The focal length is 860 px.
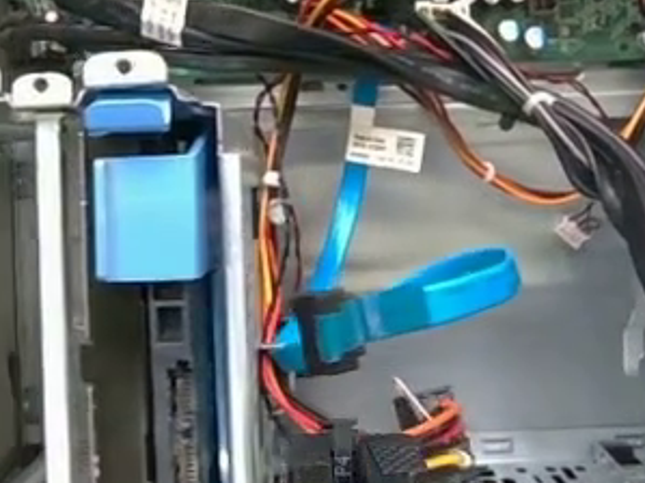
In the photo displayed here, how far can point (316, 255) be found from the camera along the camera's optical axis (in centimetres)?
33.2

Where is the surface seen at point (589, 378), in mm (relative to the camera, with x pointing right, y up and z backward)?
(103, -52, -341)

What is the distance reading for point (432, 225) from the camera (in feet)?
1.102

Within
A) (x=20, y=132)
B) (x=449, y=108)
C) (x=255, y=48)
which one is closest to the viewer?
(x=255, y=48)

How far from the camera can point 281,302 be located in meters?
0.269

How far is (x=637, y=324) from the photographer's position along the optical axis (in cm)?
27.9

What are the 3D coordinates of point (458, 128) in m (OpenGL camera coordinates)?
(0.052, 0.044, -0.328)

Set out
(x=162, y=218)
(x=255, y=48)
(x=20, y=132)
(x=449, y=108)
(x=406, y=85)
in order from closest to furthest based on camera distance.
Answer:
(x=162, y=218) < (x=255, y=48) < (x=406, y=85) < (x=20, y=132) < (x=449, y=108)

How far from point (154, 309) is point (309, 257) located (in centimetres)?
15.0

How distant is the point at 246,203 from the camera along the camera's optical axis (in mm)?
197

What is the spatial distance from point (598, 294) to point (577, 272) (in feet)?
0.038

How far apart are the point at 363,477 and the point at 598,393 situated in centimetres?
21.4

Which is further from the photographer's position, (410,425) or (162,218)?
(410,425)

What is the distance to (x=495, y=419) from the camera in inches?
13.49

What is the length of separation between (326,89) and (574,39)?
0.094 metres

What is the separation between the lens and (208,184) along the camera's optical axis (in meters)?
0.188

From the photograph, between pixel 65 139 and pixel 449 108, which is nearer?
pixel 65 139

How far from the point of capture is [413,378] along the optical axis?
0.342 m

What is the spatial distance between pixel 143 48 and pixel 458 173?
0.137 metres

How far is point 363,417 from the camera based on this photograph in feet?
1.126

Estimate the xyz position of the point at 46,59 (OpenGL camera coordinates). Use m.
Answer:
(-0.102, 0.067, -0.307)
